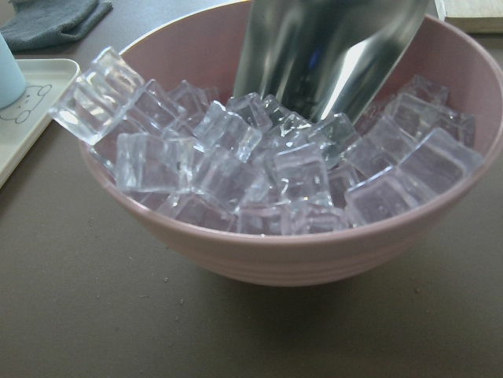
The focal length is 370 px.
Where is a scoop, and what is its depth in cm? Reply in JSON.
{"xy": [324, 55], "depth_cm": 19.1}
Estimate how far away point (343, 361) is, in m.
0.187
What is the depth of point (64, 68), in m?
0.387
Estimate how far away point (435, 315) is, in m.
0.196
